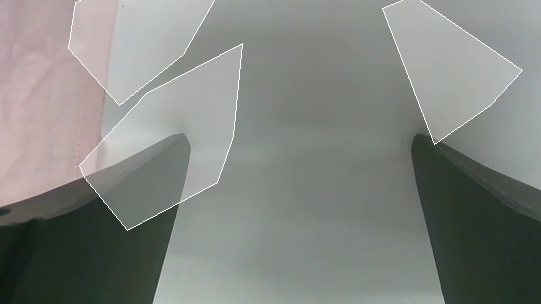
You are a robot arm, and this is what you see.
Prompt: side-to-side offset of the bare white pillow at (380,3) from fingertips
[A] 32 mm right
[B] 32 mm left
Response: A

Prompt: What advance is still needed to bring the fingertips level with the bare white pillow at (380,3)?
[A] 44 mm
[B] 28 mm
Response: A

